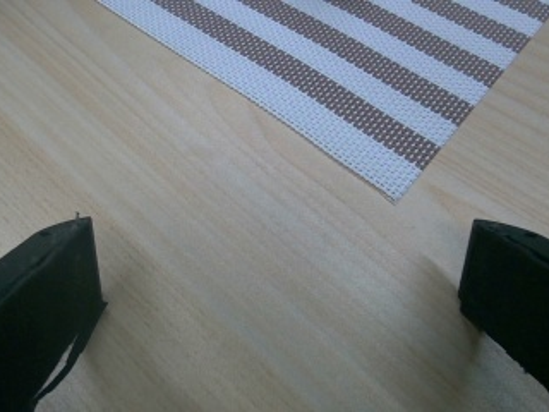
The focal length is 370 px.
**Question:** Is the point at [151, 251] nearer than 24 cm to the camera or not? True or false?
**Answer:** True

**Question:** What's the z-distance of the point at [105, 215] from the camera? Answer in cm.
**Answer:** I'd estimate 10.4 cm.

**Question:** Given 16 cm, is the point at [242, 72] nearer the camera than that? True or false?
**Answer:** True

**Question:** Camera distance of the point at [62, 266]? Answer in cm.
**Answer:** Maybe 6.6 cm.

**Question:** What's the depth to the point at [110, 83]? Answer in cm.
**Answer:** That's 12.5 cm.

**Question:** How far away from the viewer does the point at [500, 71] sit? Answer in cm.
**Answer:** I'd say 13.7 cm.

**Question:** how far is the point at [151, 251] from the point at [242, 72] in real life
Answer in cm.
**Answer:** About 7.0 cm, straight-line.

